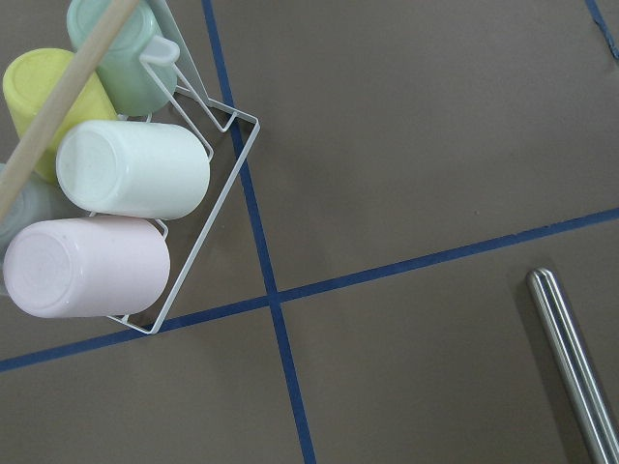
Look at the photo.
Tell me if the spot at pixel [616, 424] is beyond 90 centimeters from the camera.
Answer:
Nope
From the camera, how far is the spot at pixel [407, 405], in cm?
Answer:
39.0 centimeters
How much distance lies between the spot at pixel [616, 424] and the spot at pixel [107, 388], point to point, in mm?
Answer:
441 millimeters
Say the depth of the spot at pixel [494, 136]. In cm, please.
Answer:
44.4 centimeters
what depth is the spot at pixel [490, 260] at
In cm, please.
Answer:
41.7 centimeters
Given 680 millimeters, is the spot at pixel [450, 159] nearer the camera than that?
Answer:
Yep
